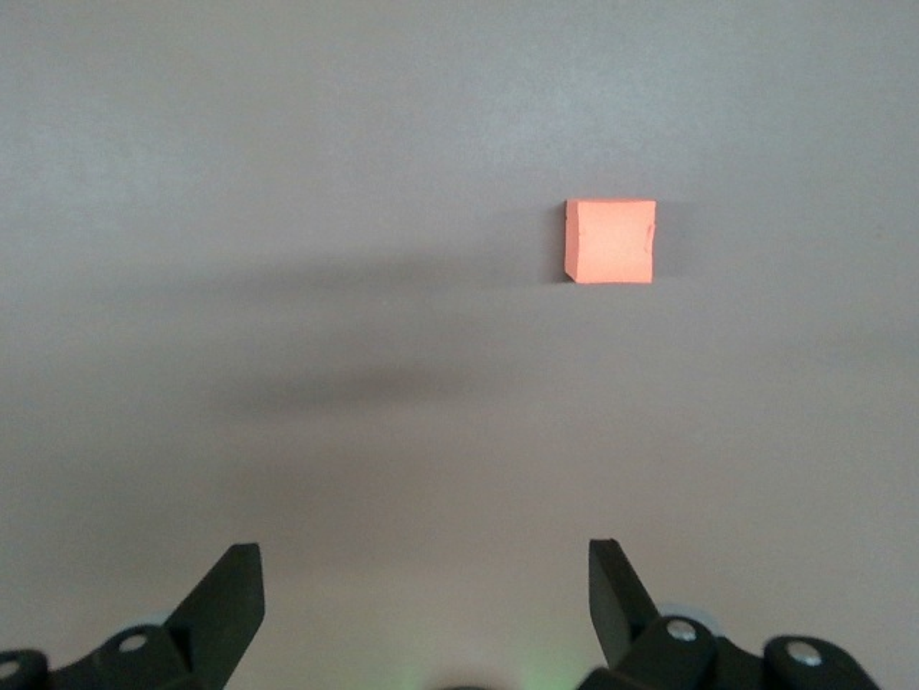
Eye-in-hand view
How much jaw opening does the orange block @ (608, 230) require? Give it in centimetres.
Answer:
6.6 cm.
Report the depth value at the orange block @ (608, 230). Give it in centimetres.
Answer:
43.1 cm.
